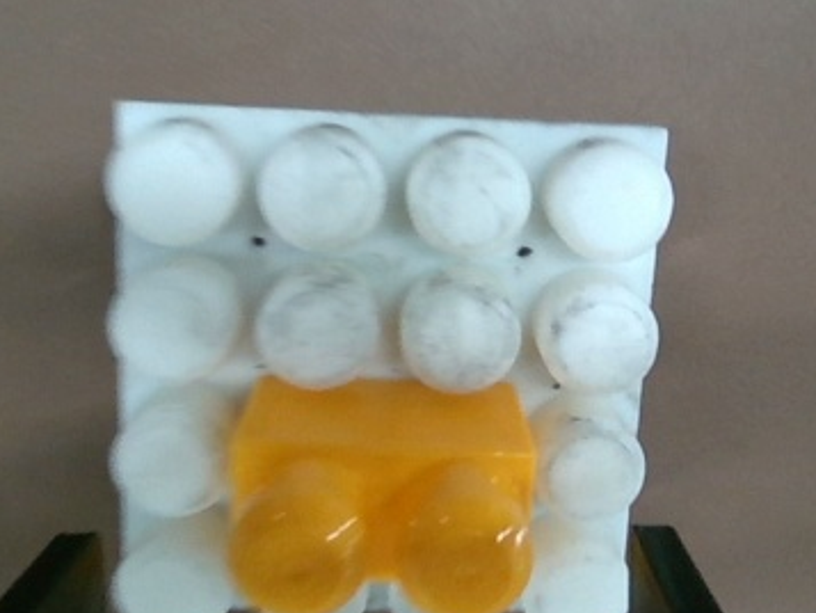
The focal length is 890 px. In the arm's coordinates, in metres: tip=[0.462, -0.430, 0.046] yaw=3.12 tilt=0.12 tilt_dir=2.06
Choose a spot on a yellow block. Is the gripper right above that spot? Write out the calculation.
Yellow block: at (378, 497)
Spot straight below the gripper: (372, 546)
Gap right in the picture ≈ 0.001 m
Gap up in the picture ≈ 0.013 m
Picture right, in the arm's axes = (cos(yaw), sin(yaw)) = (cos(3.12), sin(3.12)) = (-1.000, 0.022)
Picture up, in the arm's axes = (-sin(yaw), cos(yaw)) = (-0.022, -1.000)
Move = gap right · picture right + gap up · picture up = 0.001 · (-1.000, 0.022) + 0.013 · (-0.022, -1.000) = (-0.001, -0.013) m
Goal = tip + move = (0.462, -0.430) + (-0.001, -0.013) = (0.461, -0.443) m
Distance to move = √((-0.001)² + (-0.013)²) = 0.013 m
Lined up (within 0.02 m)? 0.013 < 0.02, so yes
